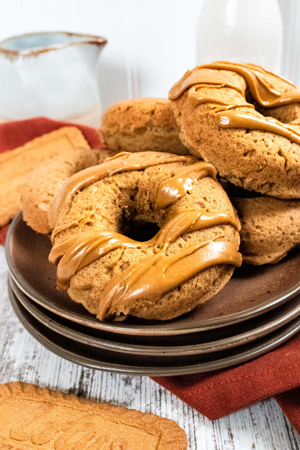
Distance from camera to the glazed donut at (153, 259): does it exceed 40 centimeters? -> No
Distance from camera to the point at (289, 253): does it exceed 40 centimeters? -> No
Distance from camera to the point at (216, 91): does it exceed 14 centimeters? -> Yes
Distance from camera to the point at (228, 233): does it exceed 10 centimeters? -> Yes
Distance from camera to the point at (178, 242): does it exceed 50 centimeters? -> No
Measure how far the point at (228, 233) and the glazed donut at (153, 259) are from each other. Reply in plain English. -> The distance separating the point at (228, 233) and the glazed donut at (153, 259) is roughly 3.7 centimeters.
